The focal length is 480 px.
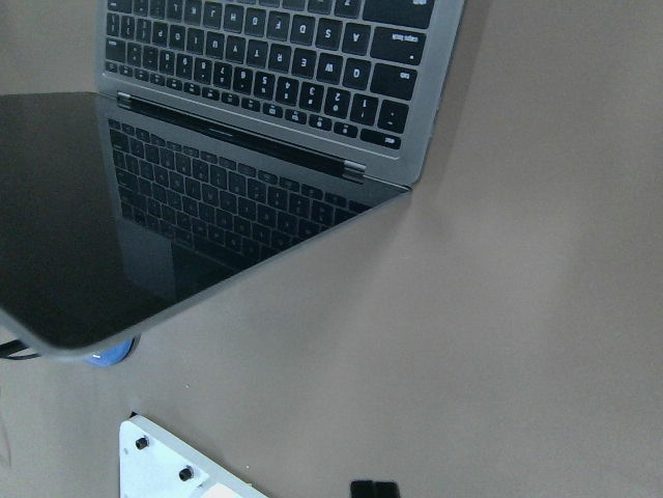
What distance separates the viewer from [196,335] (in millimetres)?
415

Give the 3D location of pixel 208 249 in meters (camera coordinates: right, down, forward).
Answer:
(-0.045, 0.001, 0.174)

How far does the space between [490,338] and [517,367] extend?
0.84 inches

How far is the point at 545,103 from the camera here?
23.8cm

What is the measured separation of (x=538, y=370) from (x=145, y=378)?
0.364m

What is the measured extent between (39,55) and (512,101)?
1.456 ft

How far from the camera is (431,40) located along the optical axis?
254 millimetres

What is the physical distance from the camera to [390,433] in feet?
1.071

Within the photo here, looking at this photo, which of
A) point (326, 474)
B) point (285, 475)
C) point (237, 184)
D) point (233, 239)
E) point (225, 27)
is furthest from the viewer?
point (285, 475)

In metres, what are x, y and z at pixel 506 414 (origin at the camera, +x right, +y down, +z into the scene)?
(0.102, 0.098, 0.281)

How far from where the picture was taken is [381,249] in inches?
11.91

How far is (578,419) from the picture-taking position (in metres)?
0.260

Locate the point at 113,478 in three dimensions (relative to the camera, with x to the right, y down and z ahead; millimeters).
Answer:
(-248, 261, 540)

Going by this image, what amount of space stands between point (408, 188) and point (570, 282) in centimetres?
9.9

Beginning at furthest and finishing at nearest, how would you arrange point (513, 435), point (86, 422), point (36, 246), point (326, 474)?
1. point (86, 422)
2. point (326, 474)
3. point (513, 435)
4. point (36, 246)

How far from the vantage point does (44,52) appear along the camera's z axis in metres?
0.453

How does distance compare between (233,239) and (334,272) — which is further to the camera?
(334,272)

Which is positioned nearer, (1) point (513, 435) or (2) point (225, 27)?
(1) point (513, 435)

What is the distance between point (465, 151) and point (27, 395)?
2.071 ft

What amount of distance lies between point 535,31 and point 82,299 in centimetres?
23.0

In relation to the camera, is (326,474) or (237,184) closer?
(237,184)

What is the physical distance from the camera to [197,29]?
0.336 m

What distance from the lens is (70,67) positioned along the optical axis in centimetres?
43.5
